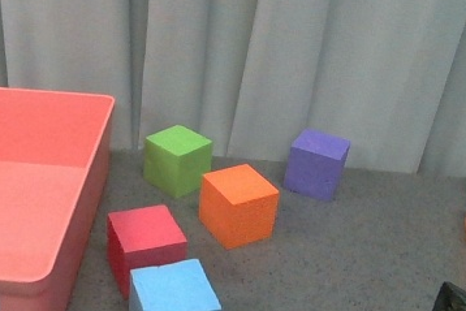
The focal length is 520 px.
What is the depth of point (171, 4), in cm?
60.4
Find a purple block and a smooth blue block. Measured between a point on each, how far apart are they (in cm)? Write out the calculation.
Purple block: pixel (318, 154), depth: about 62.0 cm
Smooth blue block: pixel (173, 303), depth: about 40.6 cm
Gap across the image: about 22.4 cm
Depth gap = 62.0 - 40.6 = 21.4 cm
Distance = sqrt(gap across the image^2 + depth gap^2) = sqrt(22.4^2 + 21.4^2) = 31.0 cm
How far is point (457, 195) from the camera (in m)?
0.675
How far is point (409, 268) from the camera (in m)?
0.547
